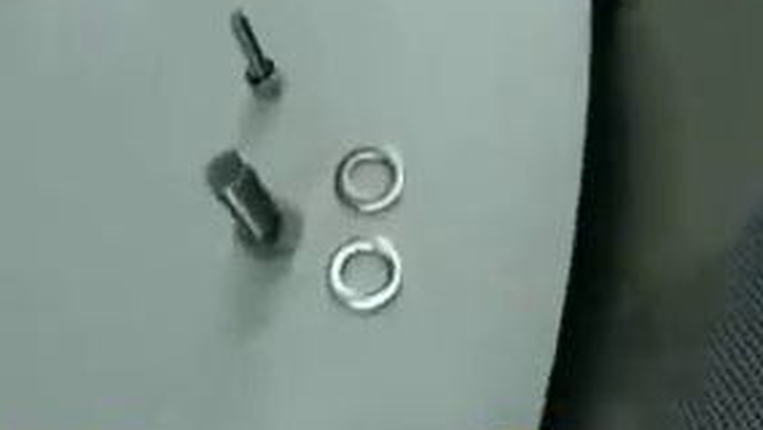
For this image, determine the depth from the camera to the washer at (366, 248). 274 millimetres
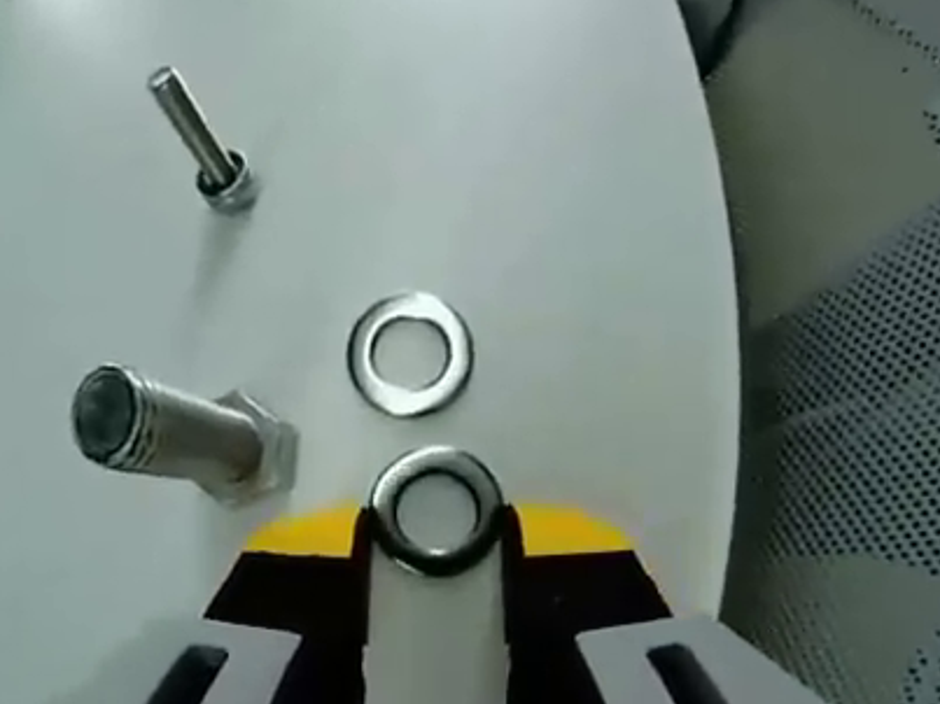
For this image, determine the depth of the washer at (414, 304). 149 millimetres
